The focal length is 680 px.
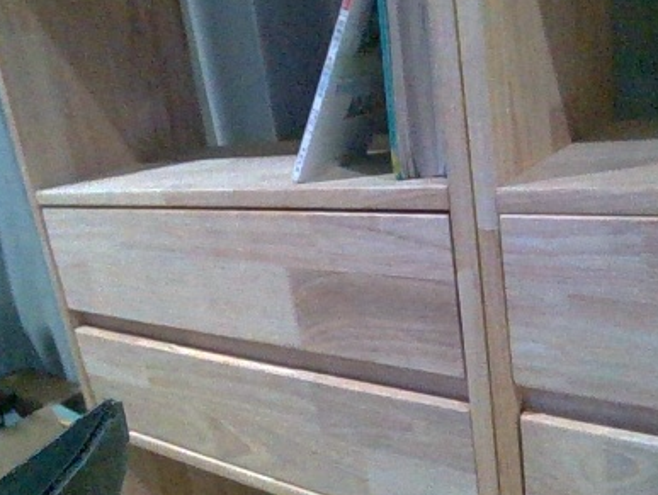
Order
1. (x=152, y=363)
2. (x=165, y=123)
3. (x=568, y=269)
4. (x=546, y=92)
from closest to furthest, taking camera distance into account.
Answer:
1. (x=568, y=269)
2. (x=546, y=92)
3. (x=152, y=363)
4. (x=165, y=123)

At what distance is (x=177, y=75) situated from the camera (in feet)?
3.355

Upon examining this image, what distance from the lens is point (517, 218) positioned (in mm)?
452

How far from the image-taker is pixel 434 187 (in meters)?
0.483

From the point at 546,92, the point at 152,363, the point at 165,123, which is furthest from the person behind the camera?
the point at 165,123

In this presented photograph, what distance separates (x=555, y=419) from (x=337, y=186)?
0.244m

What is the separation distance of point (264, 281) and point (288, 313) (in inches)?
1.45

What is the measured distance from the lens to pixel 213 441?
2.426 feet

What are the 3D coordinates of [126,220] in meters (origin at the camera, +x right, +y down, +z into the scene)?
(-0.210, -0.028, 0.708)

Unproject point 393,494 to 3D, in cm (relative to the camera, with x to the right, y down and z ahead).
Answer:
(5.8, 22.3, 60.1)

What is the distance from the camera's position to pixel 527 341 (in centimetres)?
47.4

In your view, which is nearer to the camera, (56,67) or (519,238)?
(519,238)

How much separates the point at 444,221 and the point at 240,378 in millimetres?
296

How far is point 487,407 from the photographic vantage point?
51.0 cm

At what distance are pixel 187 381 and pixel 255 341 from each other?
0.130m

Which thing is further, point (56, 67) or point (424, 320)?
point (56, 67)

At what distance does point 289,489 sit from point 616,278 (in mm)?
414

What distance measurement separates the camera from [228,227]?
620mm

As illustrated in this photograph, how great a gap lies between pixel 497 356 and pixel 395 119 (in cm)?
19.1

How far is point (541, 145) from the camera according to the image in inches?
20.98

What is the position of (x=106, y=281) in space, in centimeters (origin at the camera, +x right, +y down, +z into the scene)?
(-25.1, 3.9, 76.5)

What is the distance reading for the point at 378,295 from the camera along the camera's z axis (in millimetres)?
544

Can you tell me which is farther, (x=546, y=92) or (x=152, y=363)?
(x=152, y=363)
